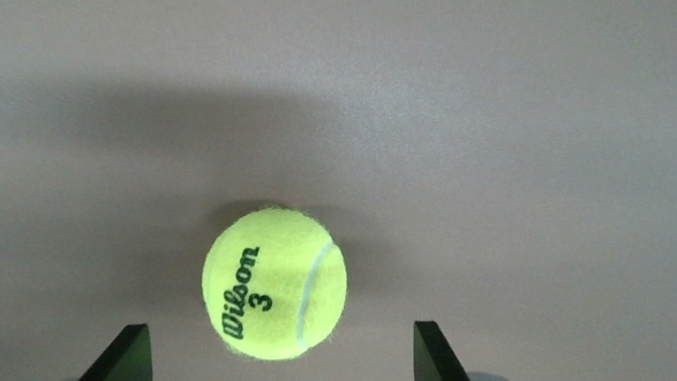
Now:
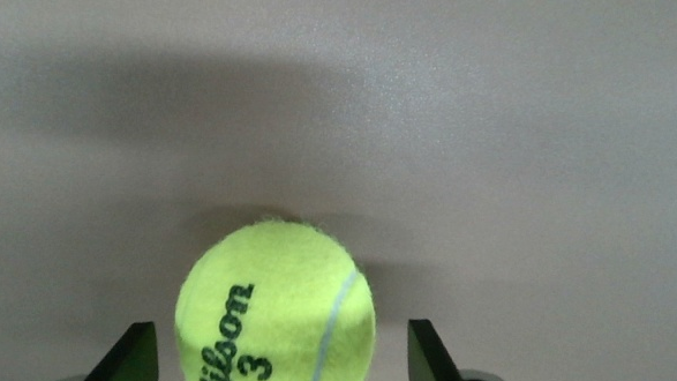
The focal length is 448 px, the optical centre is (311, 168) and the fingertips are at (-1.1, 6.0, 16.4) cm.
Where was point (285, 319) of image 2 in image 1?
[281, 269]
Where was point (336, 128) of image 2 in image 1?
[319, 141]
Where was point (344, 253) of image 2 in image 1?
[323, 229]
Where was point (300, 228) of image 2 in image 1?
[292, 212]
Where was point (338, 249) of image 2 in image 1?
[319, 227]
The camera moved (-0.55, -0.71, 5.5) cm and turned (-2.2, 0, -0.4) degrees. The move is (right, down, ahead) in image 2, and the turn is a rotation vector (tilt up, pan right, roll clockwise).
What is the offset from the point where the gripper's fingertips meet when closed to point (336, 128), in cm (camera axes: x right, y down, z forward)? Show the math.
In image 1: (319, 141)
Lens distortion: small
With the camera's turn undone = (319, 141) rotated by (2.2, 0, 0.4) degrees = (319, 124)
Disparity in x = 319 - 336 = -17 px
Pixels from centre = 319 - 311 = 8 px
Depth = (focal length * move right - pixels from centre * move ahead) / disparity = (448 * (-0.55) - 8 * 5.5) / (-17) = (-246.4 - 44) / (-17) = -290.4 / (-17) = 17.1 cm
Right of the camera = (x - centre x) * depth / focal length = (336 - 311) * 17.1 / 448 = 1.0 cm
Down from the camera = (y - centre y) * depth / focal length = (128 - 168) * 17.1 / 448 = -1.5 cm
From the fingertips = (right, down, depth) - fingertips = (1.0, -1.5, 17.1) - (-1.1, 6.0, 16.4) = (2.1, -7.5, 0.7) cm
Is that point where the fingertips would close? no
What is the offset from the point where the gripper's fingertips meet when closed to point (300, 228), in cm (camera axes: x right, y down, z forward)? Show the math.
In image 1: (292, 212)
Lens distortion: small
With the camera's turn undone = (292, 212) rotated by (2.2, 0, 0.4) degrees = (292, 195)
Disparity in y = 195 - 228 = -33 px
Pixels from centre = 195 - 168 = 27 px
Depth = (focal length * move down - pixels from centre * move ahead) / disparity = (448 * (-0.71) - 27 * 5.5) / (-33) = (-318.08 - 148.5) / (-33) = -466.58 / (-33) = 14.1 cm
Right of the camera = (x - centre x) * depth / focal length = (300 - 311) * 14.1 / 448 = -0.3 cm
Down from the camera = (y - centre y) * depth / focal length = (228 - 168) * 14.1 / 448 = 1.9 cm
From the fingertips = (right, down, depth) - fingertips = (-0.3, 1.9, 14.1) - (-1.1, 6.0, 16.4) = (0.8, -4.1, -2.3) cm
Is that point where the fingertips would close? no
